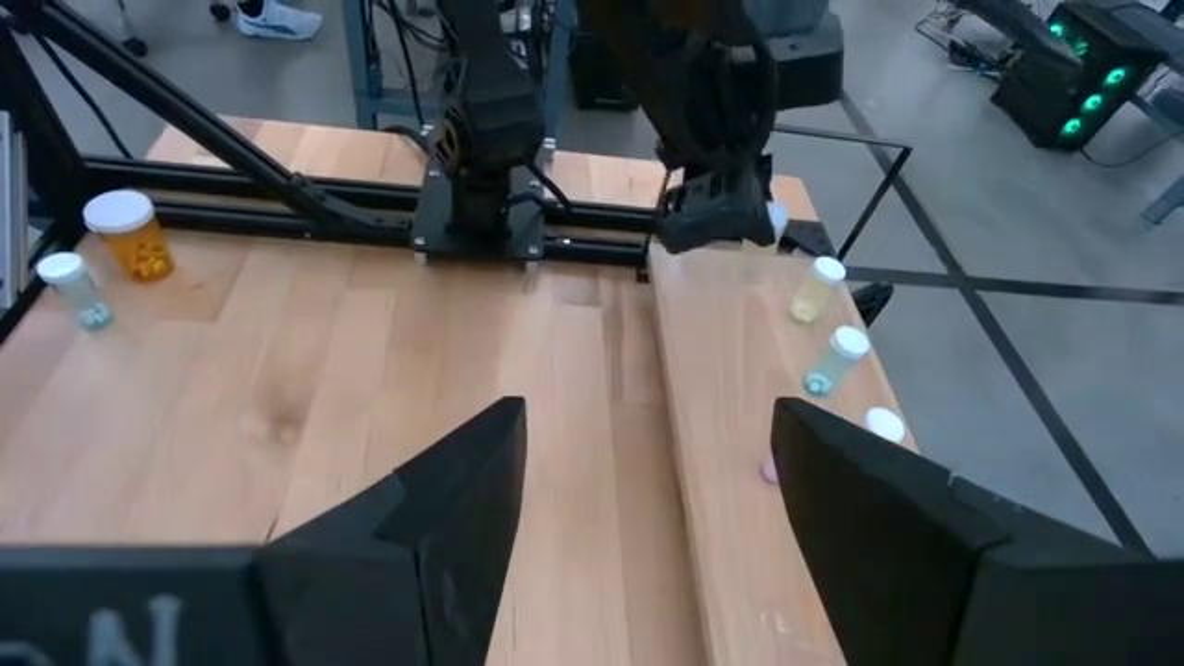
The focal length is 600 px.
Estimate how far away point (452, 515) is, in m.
0.069
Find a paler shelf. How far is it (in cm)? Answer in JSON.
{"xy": [729, 407], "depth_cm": 46.7}
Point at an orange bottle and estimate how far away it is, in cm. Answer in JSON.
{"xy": [126, 234], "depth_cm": 47.5}
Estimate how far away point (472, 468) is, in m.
0.077
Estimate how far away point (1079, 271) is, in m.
2.223
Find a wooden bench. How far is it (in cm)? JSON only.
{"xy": [333, 387], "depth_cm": 47.4}
